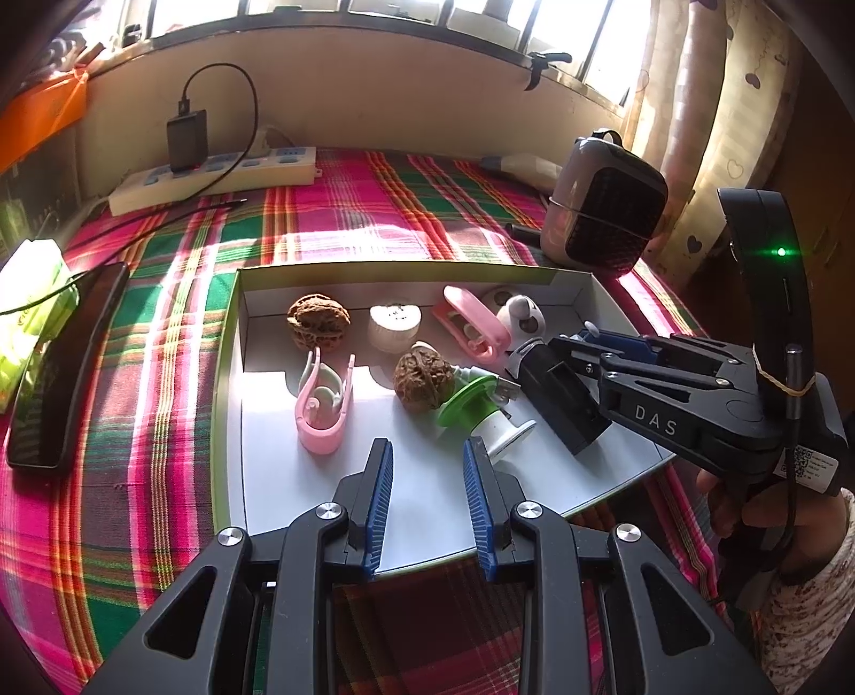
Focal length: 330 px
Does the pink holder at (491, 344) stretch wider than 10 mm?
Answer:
yes
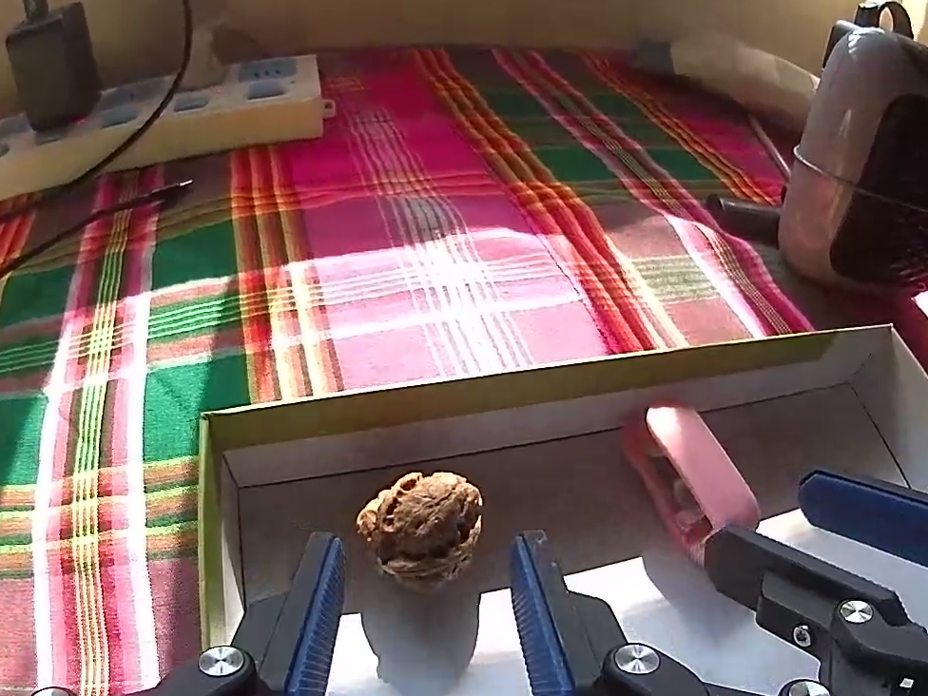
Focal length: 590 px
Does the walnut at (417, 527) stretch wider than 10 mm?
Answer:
yes
